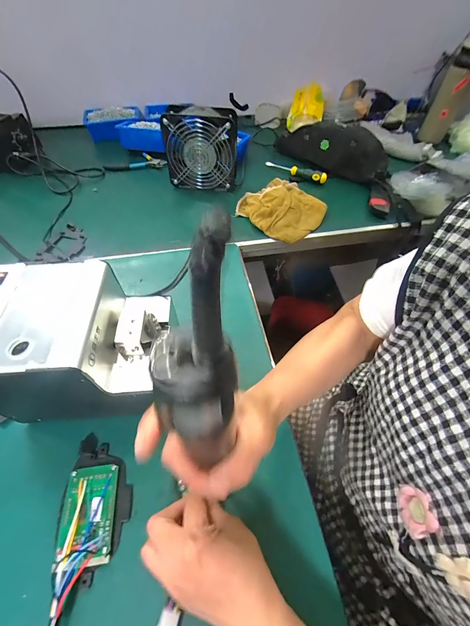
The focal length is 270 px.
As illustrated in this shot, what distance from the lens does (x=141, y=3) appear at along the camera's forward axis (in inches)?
39.51

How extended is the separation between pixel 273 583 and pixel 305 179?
2.407 ft

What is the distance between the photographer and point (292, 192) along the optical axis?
601 mm

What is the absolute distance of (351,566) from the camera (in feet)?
1.308

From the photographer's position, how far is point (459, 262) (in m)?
0.209

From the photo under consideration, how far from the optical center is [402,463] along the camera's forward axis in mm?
263

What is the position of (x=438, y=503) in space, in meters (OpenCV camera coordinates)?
(0.168, 0.157, 0.228)

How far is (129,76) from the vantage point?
1.416 m

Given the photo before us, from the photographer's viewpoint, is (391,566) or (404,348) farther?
(391,566)

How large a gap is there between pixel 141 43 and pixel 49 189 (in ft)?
3.561

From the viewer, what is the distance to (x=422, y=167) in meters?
0.664

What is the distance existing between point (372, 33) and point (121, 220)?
717 millimetres

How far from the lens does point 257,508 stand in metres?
0.283

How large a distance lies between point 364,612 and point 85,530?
0.383 metres

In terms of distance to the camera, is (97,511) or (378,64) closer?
(97,511)

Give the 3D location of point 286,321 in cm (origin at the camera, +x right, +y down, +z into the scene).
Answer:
(17.1, 2.5, 89.6)

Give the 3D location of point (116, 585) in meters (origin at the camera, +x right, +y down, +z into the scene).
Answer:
(-0.109, 0.251, 0.258)

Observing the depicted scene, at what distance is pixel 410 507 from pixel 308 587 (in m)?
0.115

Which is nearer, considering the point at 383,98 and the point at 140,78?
the point at 383,98

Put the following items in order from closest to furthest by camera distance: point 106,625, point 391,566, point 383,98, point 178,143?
1. point 106,625
2. point 391,566
3. point 178,143
4. point 383,98

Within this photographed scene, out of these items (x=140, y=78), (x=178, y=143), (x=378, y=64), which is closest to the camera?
(x=178, y=143)

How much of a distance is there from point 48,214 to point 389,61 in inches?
38.62

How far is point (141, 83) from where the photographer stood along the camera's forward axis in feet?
4.734
